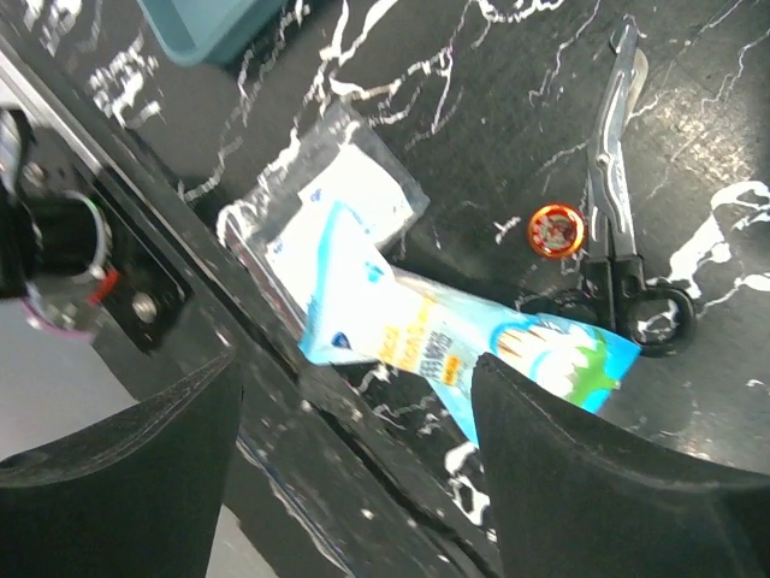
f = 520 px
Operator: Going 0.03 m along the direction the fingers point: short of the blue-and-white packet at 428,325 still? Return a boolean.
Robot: True
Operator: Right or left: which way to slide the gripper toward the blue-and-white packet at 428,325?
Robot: Right.
